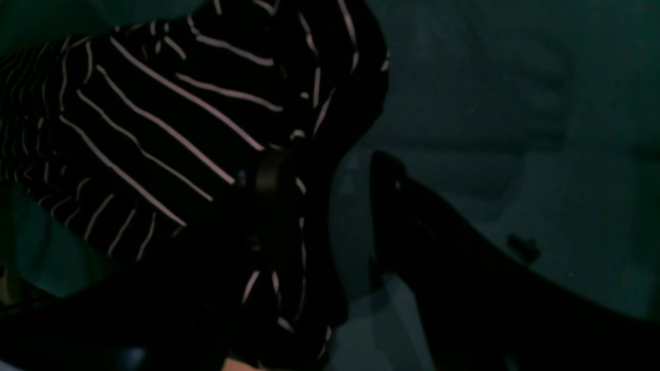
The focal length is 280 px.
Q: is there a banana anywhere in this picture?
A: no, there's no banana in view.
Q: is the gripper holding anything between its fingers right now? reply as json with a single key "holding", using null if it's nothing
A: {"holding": null}
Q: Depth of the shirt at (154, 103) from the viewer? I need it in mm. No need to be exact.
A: approx. 217 mm
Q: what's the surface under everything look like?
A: it's a dark teal, fabric-like surface.
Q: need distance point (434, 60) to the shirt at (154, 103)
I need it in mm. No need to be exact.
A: approx. 204 mm
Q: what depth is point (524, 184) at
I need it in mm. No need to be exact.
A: approx. 155 mm
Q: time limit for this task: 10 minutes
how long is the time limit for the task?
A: the time limit is 10 minutes.
